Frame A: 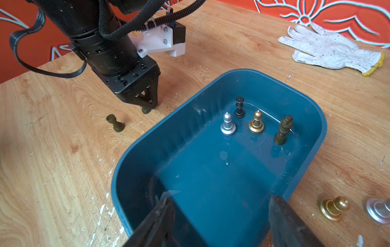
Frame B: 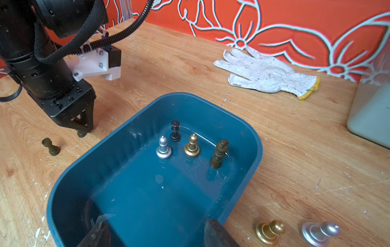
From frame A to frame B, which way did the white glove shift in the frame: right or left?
left
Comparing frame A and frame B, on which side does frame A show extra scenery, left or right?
left
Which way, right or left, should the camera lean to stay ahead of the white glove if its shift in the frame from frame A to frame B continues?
left
